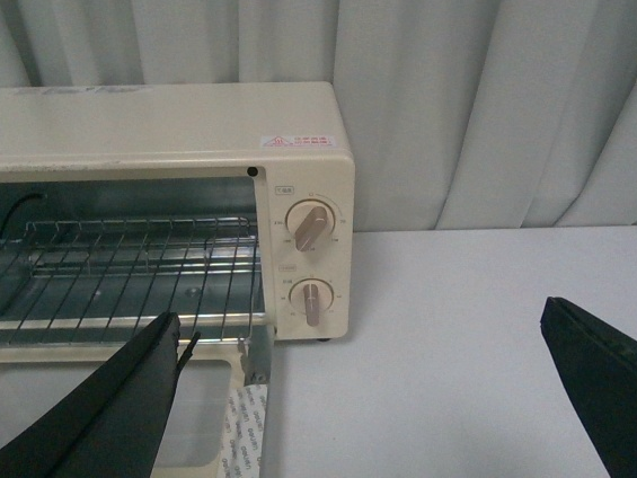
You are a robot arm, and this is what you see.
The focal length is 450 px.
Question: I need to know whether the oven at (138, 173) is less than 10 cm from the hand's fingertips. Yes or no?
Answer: no

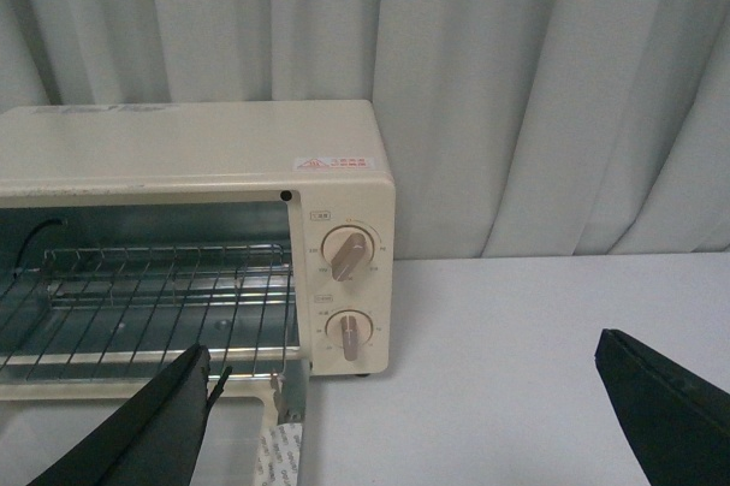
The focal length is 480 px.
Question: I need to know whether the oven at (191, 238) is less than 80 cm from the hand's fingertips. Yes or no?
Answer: yes

